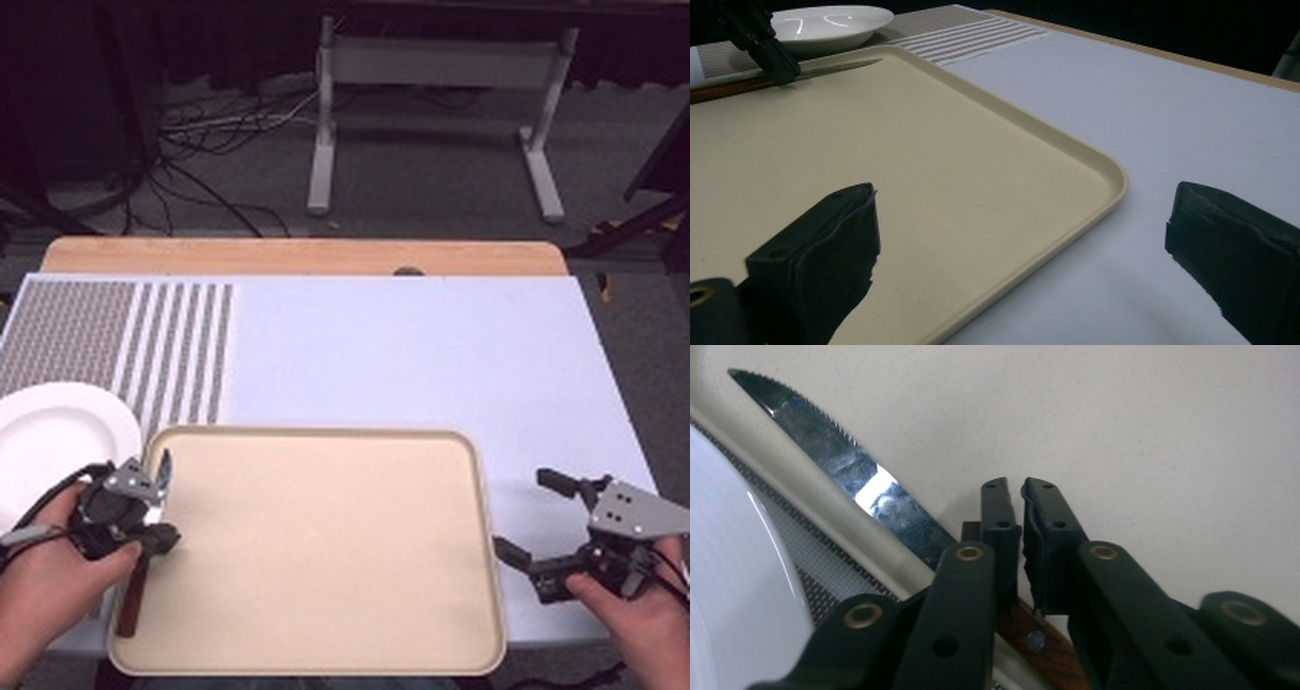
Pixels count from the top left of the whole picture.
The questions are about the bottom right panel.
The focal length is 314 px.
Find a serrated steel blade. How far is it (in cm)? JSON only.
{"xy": [834, 453], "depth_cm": 11.2}
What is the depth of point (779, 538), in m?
0.078
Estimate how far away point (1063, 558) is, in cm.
7.8
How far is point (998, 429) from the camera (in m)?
0.121
